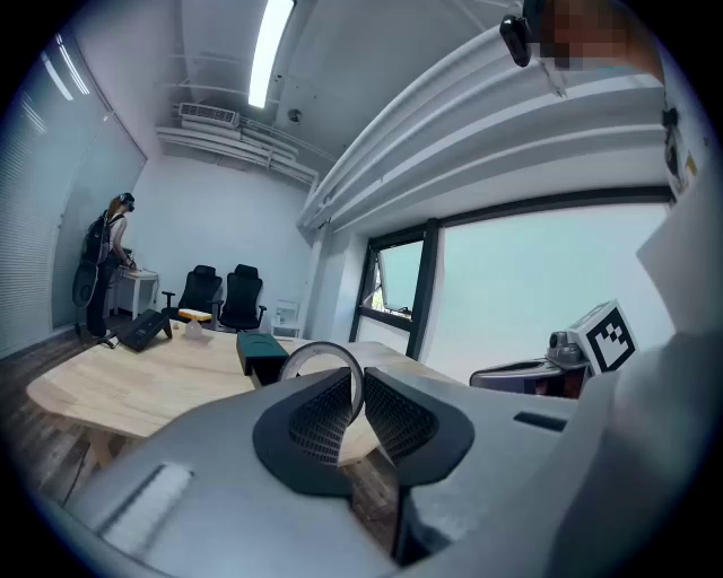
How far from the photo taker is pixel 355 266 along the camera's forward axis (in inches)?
81.12

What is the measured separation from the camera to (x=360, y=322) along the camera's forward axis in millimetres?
2085

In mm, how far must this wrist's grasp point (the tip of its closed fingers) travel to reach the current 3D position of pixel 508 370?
184

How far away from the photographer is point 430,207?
116.8 centimetres

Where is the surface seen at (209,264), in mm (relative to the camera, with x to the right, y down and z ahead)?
(-2191, -311, 1999)

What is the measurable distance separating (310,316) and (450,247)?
2261 mm

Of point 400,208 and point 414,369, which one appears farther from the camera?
point 400,208

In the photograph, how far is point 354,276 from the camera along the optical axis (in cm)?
206.2

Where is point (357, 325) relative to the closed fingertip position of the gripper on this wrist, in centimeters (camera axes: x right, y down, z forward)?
(-4.4, 43.8, 196.3)

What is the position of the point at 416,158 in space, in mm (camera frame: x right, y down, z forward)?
(411, -940, 1052)

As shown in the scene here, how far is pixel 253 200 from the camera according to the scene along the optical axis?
228.4 cm

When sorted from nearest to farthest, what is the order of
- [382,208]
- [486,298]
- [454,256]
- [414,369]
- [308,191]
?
[414,369], [486,298], [454,256], [382,208], [308,191]

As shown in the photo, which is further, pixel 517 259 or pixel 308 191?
pixel 308 191

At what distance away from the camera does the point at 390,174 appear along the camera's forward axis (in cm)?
129.2

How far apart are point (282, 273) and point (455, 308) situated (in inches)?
97.42

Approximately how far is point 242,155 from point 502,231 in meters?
3.234

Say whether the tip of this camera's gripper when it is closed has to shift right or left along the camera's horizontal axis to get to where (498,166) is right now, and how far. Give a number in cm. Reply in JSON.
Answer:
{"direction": "right", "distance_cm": 73.8}

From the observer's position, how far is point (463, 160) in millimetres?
849

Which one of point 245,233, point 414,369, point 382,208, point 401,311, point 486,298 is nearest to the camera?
point 414,369

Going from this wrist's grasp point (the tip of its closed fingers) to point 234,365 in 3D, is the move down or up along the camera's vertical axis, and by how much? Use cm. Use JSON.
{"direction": "down", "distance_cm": 22.5}

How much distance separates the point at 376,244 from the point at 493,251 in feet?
4.203

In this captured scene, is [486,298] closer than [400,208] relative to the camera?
Yes

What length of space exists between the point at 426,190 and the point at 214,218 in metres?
2.814

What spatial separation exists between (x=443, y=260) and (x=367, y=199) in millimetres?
978

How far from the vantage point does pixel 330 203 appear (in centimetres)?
183.4

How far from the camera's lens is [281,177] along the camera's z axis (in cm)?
249.4

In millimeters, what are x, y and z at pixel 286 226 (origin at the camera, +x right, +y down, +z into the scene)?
(-1222, -990, 2608)
